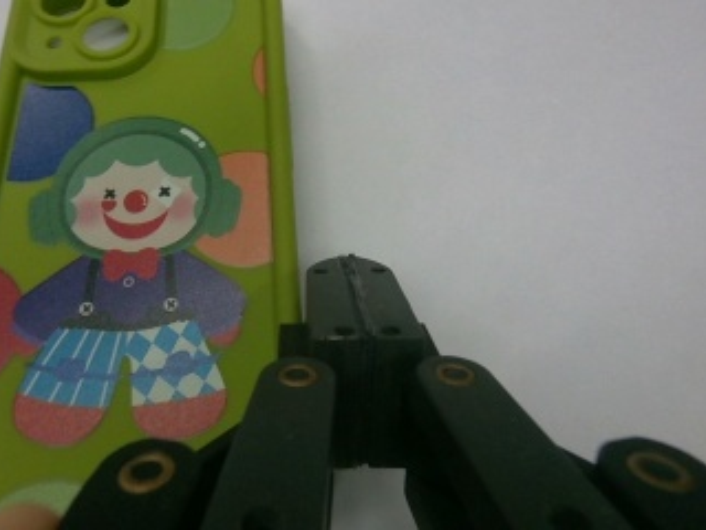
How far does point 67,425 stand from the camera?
0.097 metres

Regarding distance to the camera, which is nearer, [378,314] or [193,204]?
[378,314]

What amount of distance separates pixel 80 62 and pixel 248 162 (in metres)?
0.056

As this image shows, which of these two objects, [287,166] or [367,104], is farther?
[367,104]

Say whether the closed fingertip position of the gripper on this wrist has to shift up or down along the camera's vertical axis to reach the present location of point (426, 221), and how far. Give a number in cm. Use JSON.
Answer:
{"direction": "up", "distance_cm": 1.9}

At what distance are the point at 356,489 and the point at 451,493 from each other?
3.9cm

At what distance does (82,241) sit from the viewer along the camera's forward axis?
110 mm

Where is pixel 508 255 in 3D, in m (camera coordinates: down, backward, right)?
(-0.003, -0.130, 0.040)

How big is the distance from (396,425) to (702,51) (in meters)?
0.167

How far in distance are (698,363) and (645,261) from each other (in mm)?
27

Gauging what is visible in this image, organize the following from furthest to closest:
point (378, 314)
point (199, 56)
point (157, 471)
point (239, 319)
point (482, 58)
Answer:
point (482, 58), point (199, 56), point (239, 319), point (378, 314), point (157, 471)

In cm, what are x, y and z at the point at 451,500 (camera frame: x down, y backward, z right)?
(3.0, -6.3, 1.2)

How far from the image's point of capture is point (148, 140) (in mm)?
119

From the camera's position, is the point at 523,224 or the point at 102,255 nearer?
the point at 102,255

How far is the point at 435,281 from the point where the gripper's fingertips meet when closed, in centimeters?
2.5

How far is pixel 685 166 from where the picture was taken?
0.481 feet

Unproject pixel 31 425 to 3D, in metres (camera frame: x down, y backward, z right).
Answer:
(0.035, -0.097, -0.069)

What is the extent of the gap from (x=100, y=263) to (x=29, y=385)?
0.031 meters

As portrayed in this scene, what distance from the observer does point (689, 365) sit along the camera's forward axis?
0.124m

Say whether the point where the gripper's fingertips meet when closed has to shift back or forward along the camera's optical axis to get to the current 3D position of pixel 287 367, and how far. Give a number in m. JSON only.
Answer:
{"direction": "back", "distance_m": 0.047}

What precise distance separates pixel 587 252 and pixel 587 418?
43 millimetres

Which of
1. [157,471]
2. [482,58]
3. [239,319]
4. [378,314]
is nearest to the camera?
[157,471]

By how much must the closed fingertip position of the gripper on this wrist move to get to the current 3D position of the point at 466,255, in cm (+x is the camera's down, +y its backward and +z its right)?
(-1.0, -1.4, 3.1)

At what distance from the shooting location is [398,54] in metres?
0.152

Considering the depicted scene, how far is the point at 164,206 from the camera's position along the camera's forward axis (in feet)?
0.372

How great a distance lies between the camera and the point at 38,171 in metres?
0.116

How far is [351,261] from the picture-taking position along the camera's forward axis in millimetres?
101
